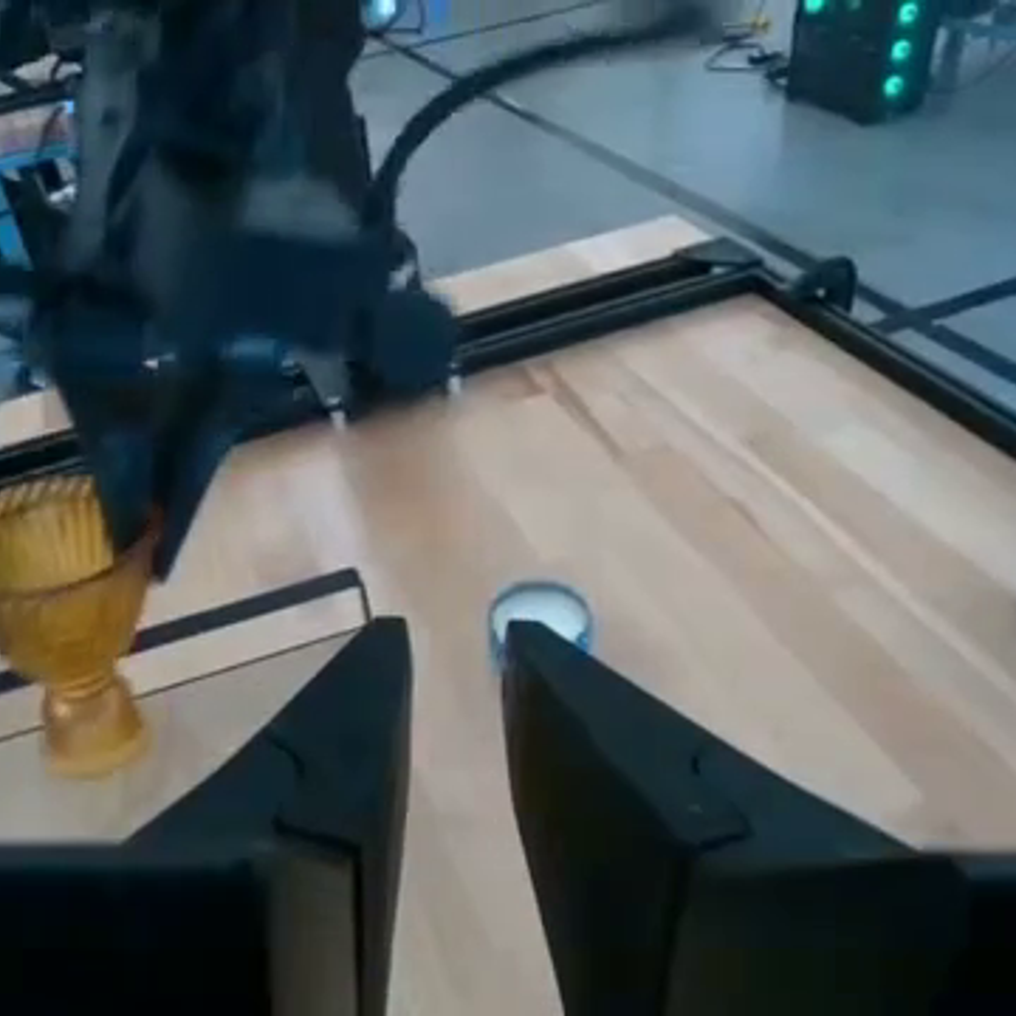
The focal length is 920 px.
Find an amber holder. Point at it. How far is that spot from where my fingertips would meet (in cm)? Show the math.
Where the fingertips would meet: pixel (468, 661), depth ~ 10.9 cm
Amber holder: pixel (55, 611), depth ~ 28.3 cm
Forward = object depth - fingertip depth = 28.3 - 10.9 = 17.4 cm
Right of the fingertips ~ -11.1 cm
Down from the fingertips ~ 1.4 cm
Total distance = sqrt(forward**2 + right**2 + down**2) = sqrt(17.4**2 + (-11.1)**2 + 1.4**2) = 20.7 cm
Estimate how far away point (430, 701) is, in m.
0.546
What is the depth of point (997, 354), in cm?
229.6
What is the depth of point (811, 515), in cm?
62.2
